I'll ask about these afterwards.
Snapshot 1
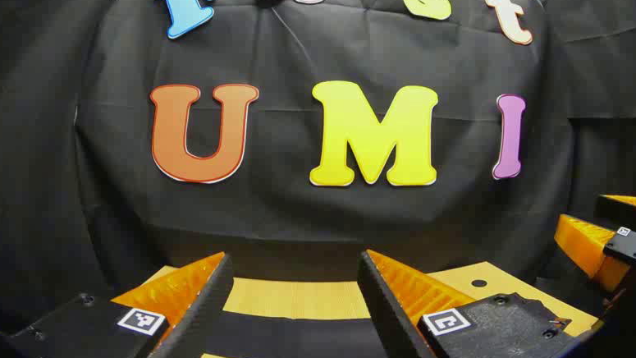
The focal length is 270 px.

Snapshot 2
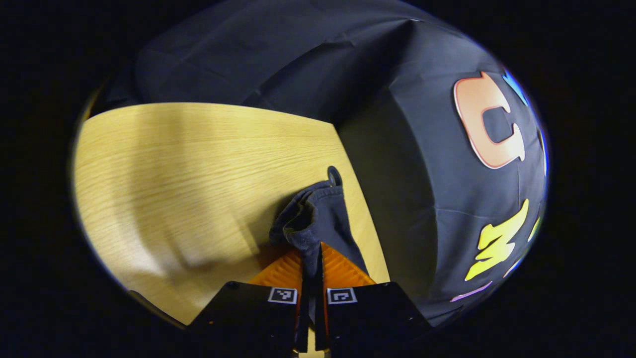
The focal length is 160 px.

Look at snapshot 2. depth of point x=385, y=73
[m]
0.272

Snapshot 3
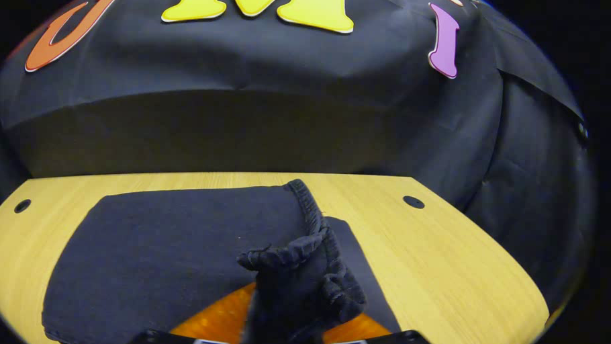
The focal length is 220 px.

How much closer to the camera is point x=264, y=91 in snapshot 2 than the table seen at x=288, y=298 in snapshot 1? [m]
0.221

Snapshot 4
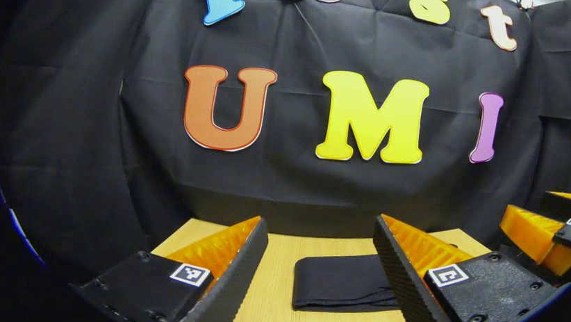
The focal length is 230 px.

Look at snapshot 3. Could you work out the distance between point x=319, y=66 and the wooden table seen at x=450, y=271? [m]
0.425

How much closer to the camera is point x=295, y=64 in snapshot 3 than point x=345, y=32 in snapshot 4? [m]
0.217

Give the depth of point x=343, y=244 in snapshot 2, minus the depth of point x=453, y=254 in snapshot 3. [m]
-0.041

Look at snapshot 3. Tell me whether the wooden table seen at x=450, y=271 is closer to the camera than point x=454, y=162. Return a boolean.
true

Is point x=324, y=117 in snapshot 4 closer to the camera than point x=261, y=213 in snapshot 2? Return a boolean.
false

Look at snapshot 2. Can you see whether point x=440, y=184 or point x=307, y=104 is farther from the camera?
point x=307, y=104

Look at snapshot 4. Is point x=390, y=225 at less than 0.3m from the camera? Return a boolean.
true

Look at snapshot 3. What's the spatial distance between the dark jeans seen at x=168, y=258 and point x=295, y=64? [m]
0.370

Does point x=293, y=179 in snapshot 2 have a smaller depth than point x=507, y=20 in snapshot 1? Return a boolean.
true

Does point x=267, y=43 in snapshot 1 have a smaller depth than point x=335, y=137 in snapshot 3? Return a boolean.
false

